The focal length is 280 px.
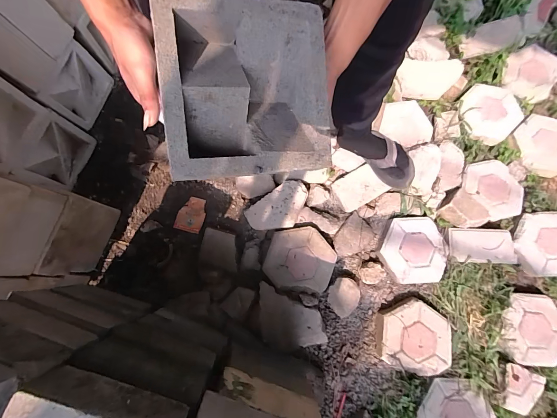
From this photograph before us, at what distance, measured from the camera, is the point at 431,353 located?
794 mm

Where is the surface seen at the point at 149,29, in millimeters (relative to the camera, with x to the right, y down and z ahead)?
(-156, -217, 343)

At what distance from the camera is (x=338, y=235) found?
34.74 inches

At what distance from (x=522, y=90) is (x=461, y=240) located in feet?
1.984

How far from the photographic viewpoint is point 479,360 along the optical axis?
2.721 feet

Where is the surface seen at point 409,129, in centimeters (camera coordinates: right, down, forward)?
(44.0, -26.5, 94.8)

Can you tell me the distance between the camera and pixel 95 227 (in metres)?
0.802

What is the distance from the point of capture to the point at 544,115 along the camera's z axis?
39.82 inches

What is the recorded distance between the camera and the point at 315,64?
0.356 m

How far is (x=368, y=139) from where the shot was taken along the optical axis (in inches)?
31.77

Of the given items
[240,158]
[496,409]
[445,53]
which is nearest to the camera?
[240,158]

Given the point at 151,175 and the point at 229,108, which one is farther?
the point at 151,175

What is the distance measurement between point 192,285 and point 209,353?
0.286 meters

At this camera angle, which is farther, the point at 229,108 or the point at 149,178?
the point at 149,178

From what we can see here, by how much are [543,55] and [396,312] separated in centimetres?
104.9

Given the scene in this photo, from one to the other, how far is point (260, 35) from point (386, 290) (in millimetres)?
780

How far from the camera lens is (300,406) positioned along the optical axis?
1.731 ft

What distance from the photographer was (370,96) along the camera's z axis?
675mm

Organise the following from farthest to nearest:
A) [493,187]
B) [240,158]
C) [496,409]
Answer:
1. [493,187]
2. [496,409]
3. [240,158]

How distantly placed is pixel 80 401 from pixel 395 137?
0.986 meters

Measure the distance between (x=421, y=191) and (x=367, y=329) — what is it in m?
0.463

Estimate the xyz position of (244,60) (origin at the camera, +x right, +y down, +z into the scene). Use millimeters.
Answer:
(-43, -186, 356)
